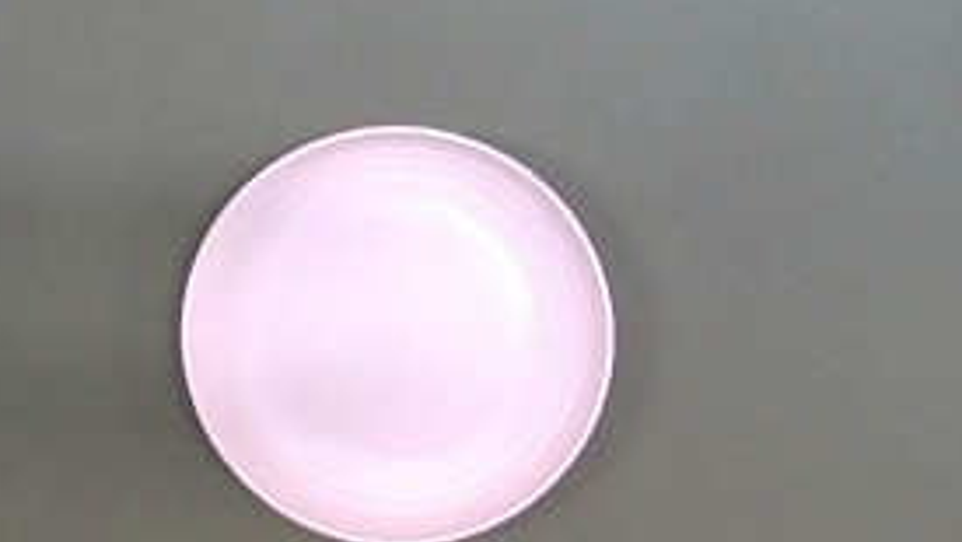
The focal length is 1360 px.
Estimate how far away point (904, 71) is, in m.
0.623
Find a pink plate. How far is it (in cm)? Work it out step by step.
Position in the image: (393, 316)
Edges: (183, 335), (610, 335)
Apparent span = 610 - 183 = 427 px
Physical span ≈ 19.6 cm
Distance = focal length * physical span / apparent span = 1360 * 19.6 / 427 = 62.4 cm
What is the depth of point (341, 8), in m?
0.619
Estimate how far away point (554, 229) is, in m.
0.620
